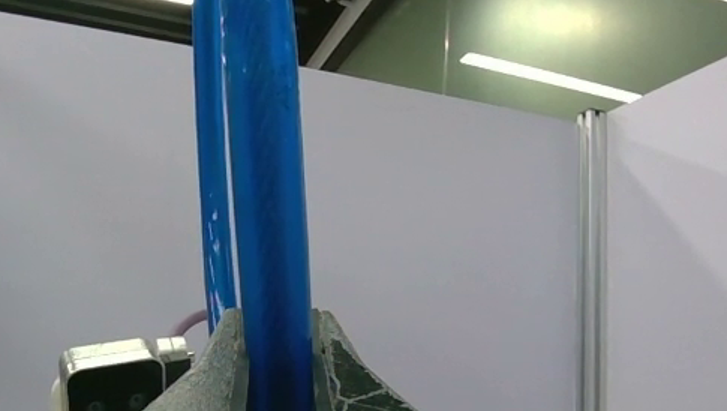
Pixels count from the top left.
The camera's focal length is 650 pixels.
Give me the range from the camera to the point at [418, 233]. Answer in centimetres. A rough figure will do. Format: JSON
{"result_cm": 94}
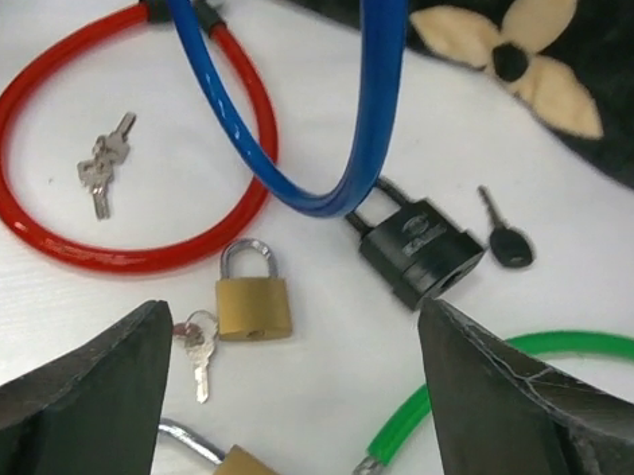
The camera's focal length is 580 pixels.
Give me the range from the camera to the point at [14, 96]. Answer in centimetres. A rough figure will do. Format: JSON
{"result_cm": 34}
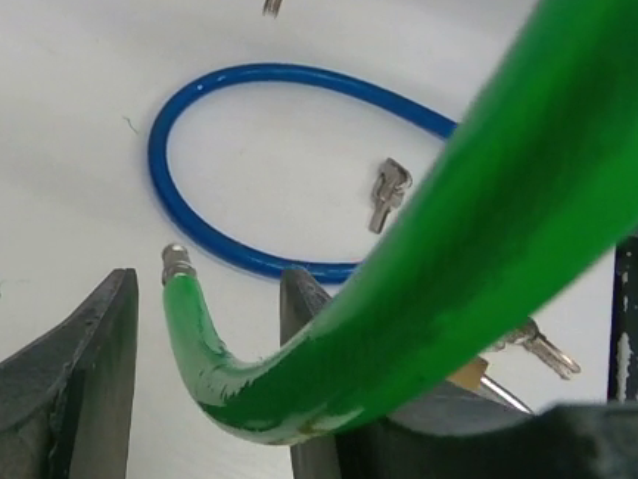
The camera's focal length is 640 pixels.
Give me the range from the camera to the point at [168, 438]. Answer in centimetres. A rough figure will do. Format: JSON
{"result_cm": 29}
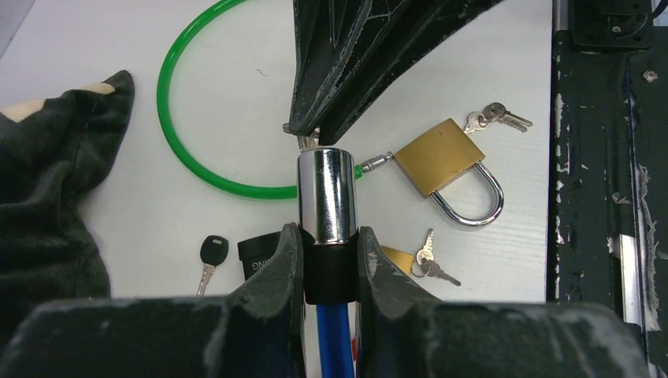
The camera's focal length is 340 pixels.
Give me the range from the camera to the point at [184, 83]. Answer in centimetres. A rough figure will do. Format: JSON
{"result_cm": 41}
